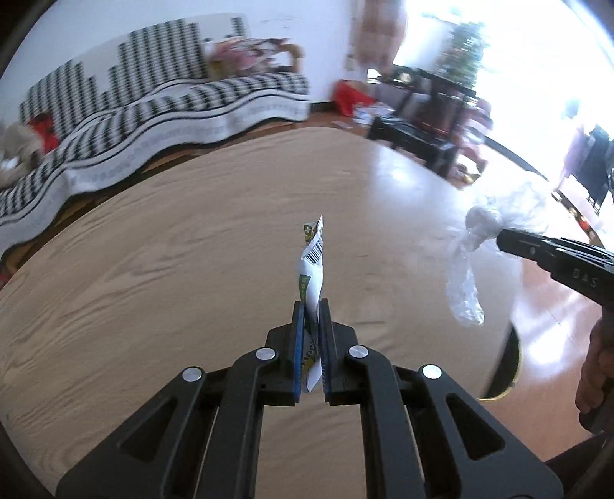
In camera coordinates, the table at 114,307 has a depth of 184 mm.
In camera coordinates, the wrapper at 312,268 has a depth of 129 mm.
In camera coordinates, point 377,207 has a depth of 311 mm.
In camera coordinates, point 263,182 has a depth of 334 mm.
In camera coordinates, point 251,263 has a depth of 237 mm.
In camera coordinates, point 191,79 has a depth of 912 mm.
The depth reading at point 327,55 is 1548 mm.
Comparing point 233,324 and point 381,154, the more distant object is point 381,154.
